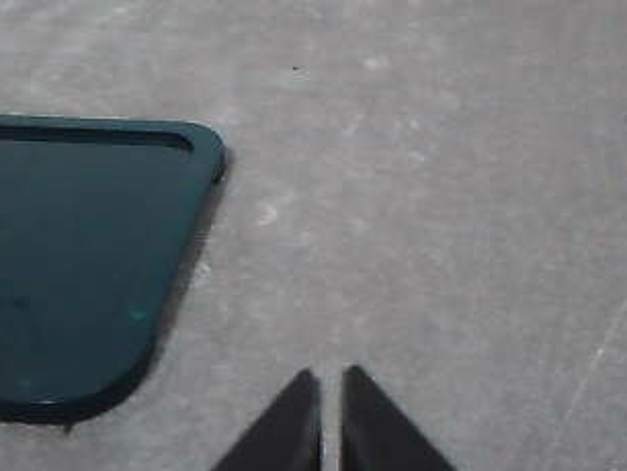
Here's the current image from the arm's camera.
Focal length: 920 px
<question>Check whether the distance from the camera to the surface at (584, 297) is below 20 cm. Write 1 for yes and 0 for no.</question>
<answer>0</answer>
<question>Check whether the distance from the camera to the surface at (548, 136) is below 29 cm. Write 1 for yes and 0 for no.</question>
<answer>0</answer>
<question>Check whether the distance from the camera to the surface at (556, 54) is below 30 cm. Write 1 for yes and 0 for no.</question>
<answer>0</answer>
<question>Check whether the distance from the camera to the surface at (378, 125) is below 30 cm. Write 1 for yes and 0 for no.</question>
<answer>0</answer>
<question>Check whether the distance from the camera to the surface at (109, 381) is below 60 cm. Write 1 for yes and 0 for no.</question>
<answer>1</answer>
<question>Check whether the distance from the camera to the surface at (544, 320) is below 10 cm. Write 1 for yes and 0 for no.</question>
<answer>0</answer>
